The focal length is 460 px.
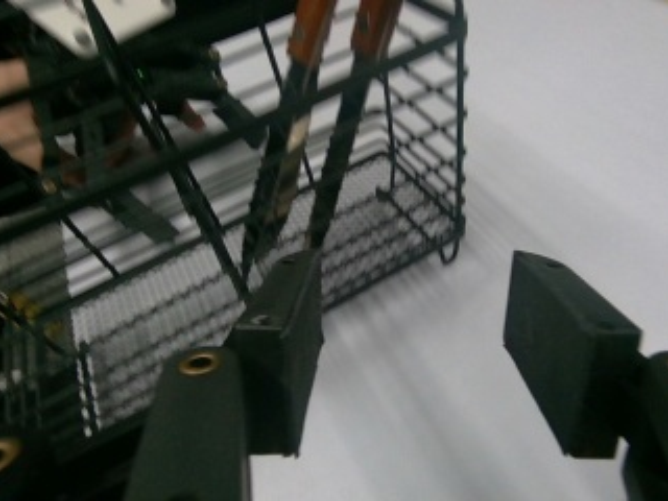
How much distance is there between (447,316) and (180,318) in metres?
0.142

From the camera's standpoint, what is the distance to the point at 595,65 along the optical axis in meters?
0.322

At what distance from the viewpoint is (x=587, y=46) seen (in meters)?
0.339

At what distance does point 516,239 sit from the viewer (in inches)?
9.42

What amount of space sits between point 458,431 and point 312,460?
0.205 feet

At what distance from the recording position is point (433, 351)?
209 millimetres

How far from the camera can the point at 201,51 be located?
312 mm

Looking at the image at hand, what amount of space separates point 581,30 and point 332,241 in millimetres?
284

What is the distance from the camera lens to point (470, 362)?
202mm

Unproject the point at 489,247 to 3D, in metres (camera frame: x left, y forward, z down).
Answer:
(-0.084, 0.239, -0.002)

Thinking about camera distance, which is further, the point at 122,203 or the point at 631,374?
the point at 122,203

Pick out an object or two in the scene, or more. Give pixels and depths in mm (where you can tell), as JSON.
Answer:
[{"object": "basket", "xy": [188, 199]}, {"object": "knives", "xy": [335, 157], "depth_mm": 198}]

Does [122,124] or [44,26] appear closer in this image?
[44,26]

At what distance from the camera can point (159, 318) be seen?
256 millimetres

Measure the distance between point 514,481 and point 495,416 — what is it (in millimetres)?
25

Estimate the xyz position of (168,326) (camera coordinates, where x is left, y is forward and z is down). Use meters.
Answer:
(0.088, 0.251, 0.041)

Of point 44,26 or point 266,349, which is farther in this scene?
point 44,26

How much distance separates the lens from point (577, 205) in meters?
0.245
